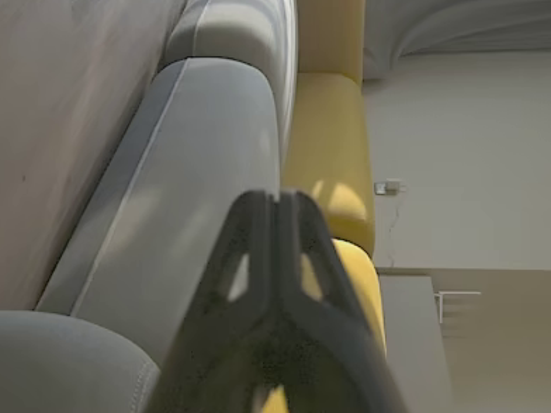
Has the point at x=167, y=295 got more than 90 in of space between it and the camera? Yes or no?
no

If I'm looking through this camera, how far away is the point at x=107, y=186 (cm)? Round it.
approximately 135 cm

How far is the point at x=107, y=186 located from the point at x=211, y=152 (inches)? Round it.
approximately 9 in

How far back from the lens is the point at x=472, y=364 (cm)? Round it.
approximately 249 cm

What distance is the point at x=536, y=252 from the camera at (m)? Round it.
approximately 2.57 m

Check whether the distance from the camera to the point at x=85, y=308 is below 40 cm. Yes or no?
no

